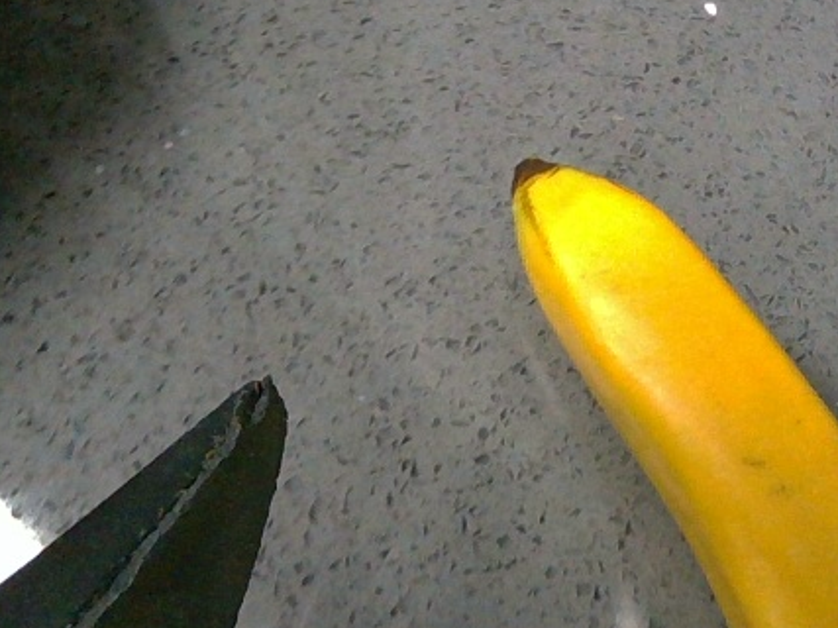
* **the banana @ (719, 418) lateral offset from jaws:** 1.1 in right
* **the banana @ (719, 418) camera range:** 5.5 in
